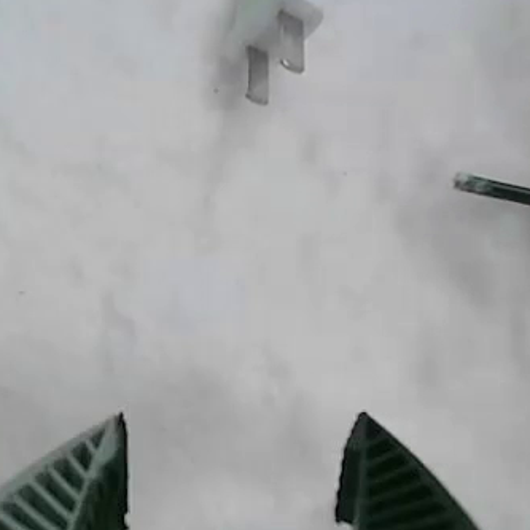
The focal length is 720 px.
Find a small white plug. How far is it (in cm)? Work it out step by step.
Pixel: (272, 26)
Edge pixels: (230, 8), (317, 27)
Span in pixels = sqrt((317 - 230)**2 + (27 - 8)**2) = 89 px
Physical span ~ 2.1 cm
Depth = focal length * physical span / span in pixels = 720 * 2.1 / 89 = 17.0 cm
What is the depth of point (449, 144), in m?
0.16
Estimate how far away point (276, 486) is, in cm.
15.6
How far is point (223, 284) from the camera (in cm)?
16.4
